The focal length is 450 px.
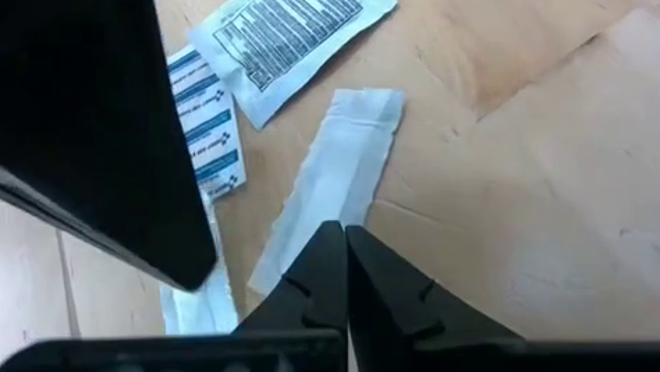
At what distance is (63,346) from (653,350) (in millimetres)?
47

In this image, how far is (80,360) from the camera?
35 mm

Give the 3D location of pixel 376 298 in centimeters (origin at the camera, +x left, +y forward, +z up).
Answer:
(-0.8, 7.6, -1.9)

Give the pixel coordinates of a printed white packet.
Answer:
[294,25]

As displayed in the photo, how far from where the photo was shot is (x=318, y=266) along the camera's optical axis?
0.082 meters

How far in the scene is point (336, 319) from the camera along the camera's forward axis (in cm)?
6.4

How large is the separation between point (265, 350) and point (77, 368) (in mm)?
15

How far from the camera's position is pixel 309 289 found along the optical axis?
0.073 metres

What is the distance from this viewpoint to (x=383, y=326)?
73mm

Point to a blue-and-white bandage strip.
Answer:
[201, 127]

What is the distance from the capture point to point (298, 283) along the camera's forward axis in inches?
2.95

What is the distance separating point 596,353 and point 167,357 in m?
0.034

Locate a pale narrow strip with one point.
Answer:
[339, 162]

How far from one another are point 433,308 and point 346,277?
1.6 centimetres

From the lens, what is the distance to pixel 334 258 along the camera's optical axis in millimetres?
86

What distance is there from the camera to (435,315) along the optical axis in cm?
6.6

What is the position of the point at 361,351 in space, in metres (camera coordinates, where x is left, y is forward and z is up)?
(-0.006, 0.090, -0.032)
